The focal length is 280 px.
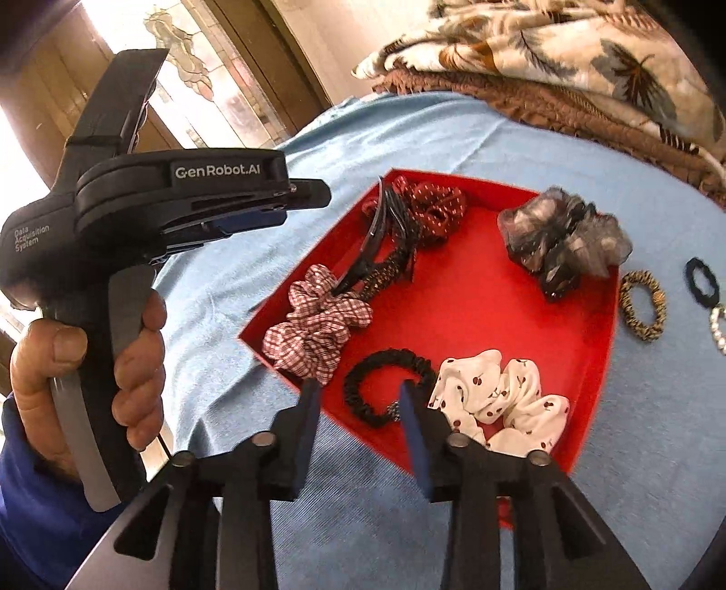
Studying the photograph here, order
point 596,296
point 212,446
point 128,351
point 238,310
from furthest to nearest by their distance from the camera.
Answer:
1. point 238,310
2. point 212,446
3. point 596,296
4. point 128,351

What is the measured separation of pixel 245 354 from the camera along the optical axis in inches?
9.40

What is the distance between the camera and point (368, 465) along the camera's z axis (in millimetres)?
154

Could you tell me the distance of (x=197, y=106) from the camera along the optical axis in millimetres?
604

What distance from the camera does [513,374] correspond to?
0.130 m

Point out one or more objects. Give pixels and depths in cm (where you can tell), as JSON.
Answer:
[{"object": "black ruffled hair tie", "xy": [363, 385]}, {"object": "red tray", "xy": [477, 290], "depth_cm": 19.4}, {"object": "white scrunchie", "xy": [499, 399], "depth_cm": 12.2}, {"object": "leopard-print tie", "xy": [645, 304]}]

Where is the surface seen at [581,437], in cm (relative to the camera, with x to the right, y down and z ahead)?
(10.9, 6.0, 9.2)

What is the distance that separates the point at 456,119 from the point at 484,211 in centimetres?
27.2

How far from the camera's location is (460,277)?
0.673 ft

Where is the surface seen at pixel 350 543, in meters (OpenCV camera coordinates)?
(-0.005, 0.140, 0.128)

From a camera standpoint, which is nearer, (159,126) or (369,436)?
(369,436)

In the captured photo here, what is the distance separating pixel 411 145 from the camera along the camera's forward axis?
36.8cm

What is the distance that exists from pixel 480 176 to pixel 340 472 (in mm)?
325

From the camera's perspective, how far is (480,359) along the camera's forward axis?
0.447 feet

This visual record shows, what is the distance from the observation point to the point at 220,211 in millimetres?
96

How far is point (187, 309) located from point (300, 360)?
254 millimetres

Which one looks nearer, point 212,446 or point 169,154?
point 169,154

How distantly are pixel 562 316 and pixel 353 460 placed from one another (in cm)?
17.2
